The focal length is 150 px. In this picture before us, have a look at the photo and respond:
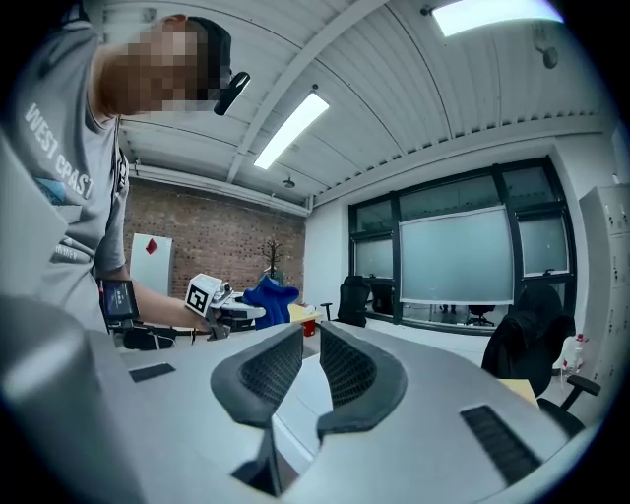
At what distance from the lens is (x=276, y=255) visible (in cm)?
314.8

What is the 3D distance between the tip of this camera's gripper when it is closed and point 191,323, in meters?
0.375

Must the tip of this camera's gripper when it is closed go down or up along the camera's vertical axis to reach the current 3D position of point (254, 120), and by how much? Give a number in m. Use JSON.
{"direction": "up", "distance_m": 1.430}

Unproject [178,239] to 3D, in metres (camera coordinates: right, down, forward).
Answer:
(-2.237, -0.173, 1.999)

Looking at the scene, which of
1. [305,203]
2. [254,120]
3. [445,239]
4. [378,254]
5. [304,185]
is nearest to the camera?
[254,120]

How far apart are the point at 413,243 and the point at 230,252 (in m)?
3.175

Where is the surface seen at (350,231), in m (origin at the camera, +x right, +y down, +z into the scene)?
(0.801, -0.378, 3.012)

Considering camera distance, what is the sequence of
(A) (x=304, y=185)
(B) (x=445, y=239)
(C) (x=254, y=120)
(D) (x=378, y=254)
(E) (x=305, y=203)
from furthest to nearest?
(E) (x=305, y=203) → (A) (x=304, y=185) → (D) (x=378, y=254) → (B) (x=445, y=239) → (C) (x=254, y=120)

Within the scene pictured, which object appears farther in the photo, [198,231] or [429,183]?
[198,231]

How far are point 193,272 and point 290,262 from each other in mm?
1987

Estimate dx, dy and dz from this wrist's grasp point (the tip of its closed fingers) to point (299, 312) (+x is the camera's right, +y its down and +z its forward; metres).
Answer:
(-0.140, 0.681, 1.559)

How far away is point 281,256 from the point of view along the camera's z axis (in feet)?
10.662

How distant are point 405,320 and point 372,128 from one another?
2812 mm

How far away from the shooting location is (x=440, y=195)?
6.065 ft

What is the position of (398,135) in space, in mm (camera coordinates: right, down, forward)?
(1117, -1493, 1492)

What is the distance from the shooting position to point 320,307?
3.042 m

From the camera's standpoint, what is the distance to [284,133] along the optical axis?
125.4 cm

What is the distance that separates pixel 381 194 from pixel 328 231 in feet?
4.235

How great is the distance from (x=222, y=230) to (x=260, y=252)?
84.2cm

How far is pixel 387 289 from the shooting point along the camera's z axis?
2.320 meters

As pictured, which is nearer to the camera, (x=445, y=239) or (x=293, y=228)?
(x=445, y=239)

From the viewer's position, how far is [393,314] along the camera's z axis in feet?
7.030

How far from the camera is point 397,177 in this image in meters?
2.022

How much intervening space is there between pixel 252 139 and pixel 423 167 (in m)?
2.341

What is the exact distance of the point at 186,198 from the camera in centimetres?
208.5

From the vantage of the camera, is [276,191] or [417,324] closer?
[417,324]

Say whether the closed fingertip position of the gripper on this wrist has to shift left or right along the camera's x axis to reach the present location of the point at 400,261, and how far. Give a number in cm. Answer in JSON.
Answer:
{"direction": "right", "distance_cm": 142.1}
